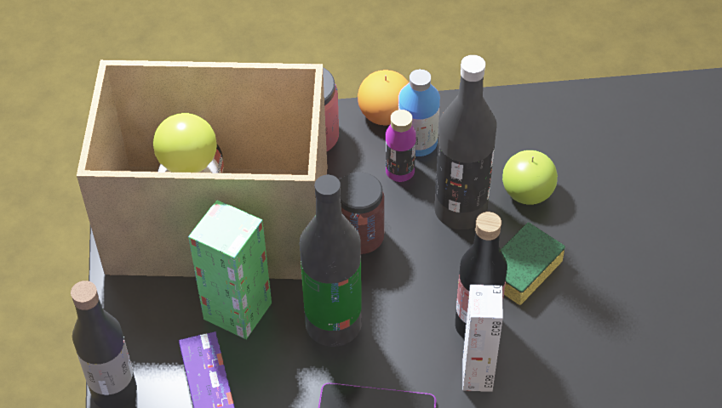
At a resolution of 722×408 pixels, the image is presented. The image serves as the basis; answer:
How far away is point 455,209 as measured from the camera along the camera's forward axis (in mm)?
1873

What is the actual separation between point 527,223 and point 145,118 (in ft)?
1.822

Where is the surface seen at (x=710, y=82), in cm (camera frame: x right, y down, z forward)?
(53.9, -18.7, 207.6)

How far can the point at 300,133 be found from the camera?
6.258 feet

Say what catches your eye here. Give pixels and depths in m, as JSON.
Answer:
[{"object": "sponge", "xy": [530, 261], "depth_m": 1.830}]

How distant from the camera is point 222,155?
195.1 cm

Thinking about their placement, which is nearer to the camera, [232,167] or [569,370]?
[569,370]

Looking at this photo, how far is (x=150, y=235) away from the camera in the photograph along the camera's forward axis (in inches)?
70.43

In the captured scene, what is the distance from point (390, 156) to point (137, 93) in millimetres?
368

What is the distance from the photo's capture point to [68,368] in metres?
2.569

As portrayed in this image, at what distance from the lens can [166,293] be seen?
1846 millimetres

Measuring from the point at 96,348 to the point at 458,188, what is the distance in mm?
536

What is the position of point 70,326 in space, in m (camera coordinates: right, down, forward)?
(-0.568, 0.240, 2.626)

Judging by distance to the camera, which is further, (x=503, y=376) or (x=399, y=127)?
(x=399, y=127)

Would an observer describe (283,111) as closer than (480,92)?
No

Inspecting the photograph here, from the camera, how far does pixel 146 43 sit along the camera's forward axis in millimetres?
3091

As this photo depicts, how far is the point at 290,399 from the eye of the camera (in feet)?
5.723

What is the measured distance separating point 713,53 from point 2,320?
1.663m
